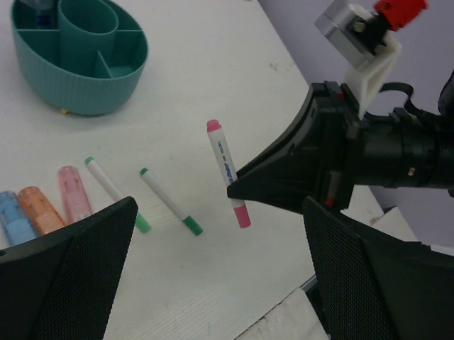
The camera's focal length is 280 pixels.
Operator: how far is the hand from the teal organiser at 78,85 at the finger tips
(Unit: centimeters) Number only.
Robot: 26.6
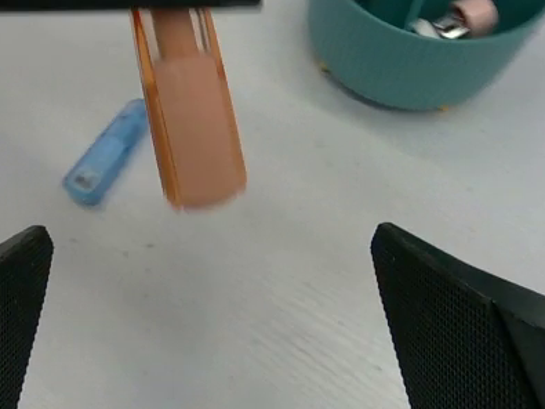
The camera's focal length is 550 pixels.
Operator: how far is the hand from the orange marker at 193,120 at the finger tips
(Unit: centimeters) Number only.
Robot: 3.3
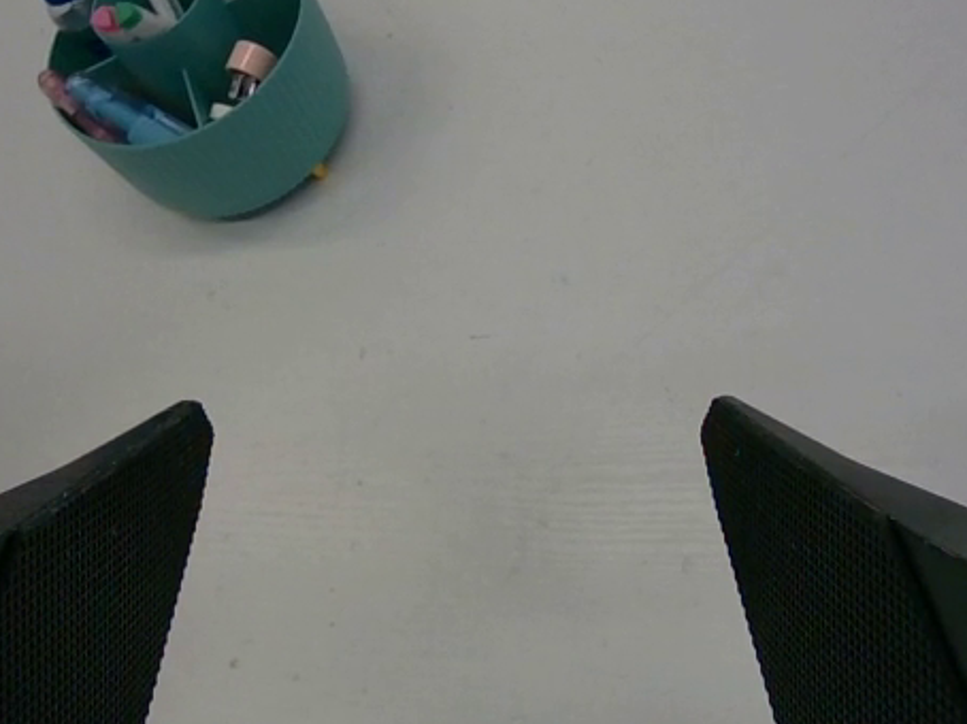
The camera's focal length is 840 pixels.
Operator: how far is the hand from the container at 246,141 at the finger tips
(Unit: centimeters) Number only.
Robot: 30.7
